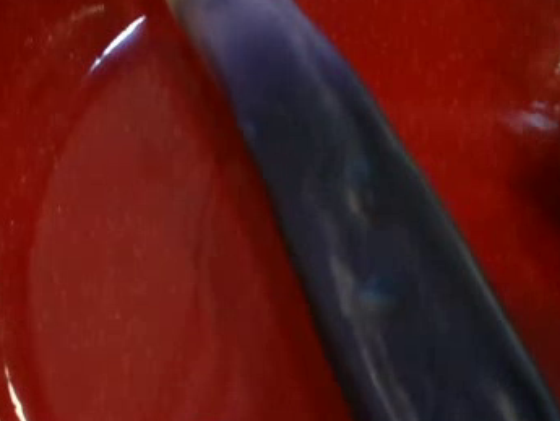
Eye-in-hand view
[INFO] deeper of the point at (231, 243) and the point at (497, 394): the point at (231, 243)
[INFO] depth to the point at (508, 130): 25.5 cm
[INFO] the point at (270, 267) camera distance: 24.8 cm
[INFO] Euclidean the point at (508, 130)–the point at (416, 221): 5.8 cm
